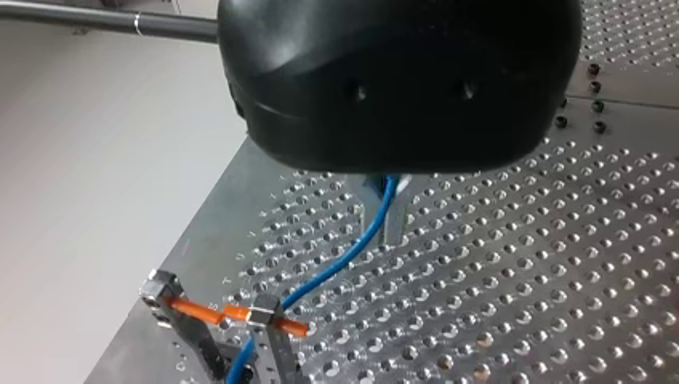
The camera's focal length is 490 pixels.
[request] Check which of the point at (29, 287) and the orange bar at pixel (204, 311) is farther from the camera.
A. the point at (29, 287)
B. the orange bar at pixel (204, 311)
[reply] A. the point at (29, 287)
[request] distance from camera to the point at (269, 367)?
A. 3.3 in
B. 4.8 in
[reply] B. 4.8 in
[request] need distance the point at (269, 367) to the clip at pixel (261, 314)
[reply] 0.9 in
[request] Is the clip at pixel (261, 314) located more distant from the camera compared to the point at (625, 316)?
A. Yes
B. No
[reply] B. No
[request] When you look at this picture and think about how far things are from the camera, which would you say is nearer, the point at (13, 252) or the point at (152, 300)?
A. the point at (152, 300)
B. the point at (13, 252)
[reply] A. the point at (152, 300)
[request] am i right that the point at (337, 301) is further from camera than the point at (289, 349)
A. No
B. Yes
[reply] B. Yes
